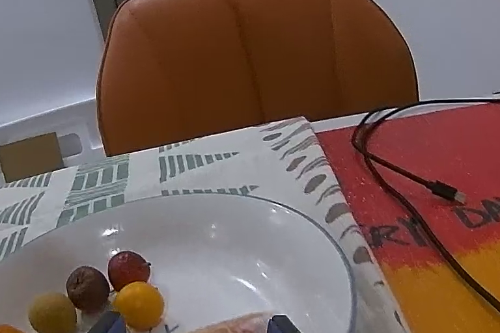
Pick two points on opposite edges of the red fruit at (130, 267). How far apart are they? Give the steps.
Actual size ≈ 2.3 cm
Edges: (107, 275), (147, 262)
Size in the image = √((147 - 107)² + (275 - 262)²) = 42 px
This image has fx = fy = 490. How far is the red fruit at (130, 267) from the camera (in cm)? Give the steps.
Depth = focal length · actual size / size in the image = 490 · 2.3 / 42 = 26.8 cm
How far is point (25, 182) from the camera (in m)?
0.49
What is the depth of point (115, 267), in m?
0.26
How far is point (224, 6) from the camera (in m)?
0.70
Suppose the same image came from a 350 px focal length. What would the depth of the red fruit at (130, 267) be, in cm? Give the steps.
Depth = focal length · actual size / size in the image = 350 · 2.3 / 42 = 19.2 cm
